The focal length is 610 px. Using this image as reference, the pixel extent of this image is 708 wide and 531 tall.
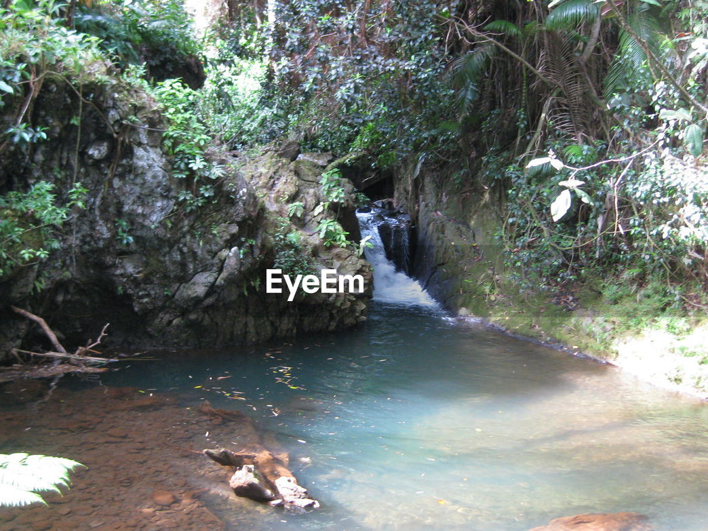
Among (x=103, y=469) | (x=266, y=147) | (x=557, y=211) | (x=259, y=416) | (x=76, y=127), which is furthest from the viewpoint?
(x=266, y=147)

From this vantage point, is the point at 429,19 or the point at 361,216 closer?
the point at 429,19

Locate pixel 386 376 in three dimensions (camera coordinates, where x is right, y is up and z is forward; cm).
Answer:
(45, -156, 856)

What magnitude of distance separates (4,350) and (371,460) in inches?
208

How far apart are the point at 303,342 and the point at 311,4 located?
5649 mm

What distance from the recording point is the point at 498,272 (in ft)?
40.8

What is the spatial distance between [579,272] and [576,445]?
219 inches

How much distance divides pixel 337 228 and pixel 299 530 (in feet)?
23.3

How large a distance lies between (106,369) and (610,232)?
827cm

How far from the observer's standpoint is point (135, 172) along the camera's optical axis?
8.85 metres

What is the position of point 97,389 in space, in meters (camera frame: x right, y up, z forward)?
(-3.15, -1.53, 7.61)

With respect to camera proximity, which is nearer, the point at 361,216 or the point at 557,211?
the point at 557,211

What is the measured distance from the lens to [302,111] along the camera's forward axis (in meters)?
13.0

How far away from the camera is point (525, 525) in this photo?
4.79 metres

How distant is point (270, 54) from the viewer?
11.3 metres

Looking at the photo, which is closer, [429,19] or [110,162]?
[110,162]

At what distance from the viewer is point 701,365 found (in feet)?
26.3

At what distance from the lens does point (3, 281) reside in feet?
25.6

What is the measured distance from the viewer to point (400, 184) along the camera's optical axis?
16.9m

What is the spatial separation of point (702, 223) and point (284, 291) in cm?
640

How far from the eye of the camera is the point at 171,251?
30.1 feet

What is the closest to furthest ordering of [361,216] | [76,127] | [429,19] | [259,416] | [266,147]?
[259,416] < [76,127] < [429,19] < [266,147] < [361,216]

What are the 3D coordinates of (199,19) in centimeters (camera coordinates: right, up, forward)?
(-355, 568, 1445)
